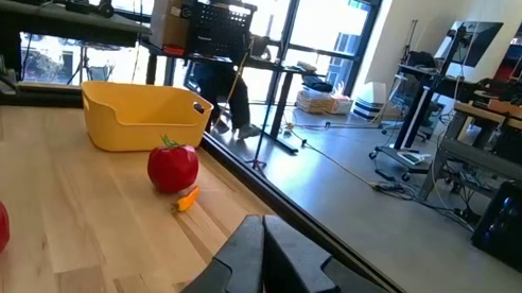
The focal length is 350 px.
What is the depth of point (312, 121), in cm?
474.7
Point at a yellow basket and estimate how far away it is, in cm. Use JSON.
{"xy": [135, 113], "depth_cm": 64.7}
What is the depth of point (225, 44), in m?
2.452
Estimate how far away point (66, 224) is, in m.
0.355
